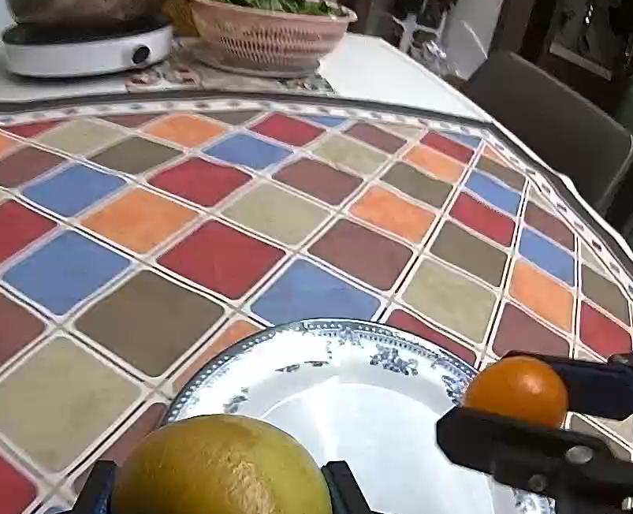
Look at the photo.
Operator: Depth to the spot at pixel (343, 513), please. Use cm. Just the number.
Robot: 9.0
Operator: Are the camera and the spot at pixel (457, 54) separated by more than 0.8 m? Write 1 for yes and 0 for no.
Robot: 1
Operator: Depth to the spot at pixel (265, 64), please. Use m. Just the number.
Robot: 0.633
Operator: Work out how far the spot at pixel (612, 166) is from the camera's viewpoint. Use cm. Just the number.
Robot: 64.0
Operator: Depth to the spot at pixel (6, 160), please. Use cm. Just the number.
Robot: 38.3
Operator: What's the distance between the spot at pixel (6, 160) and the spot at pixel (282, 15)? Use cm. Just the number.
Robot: 36.1
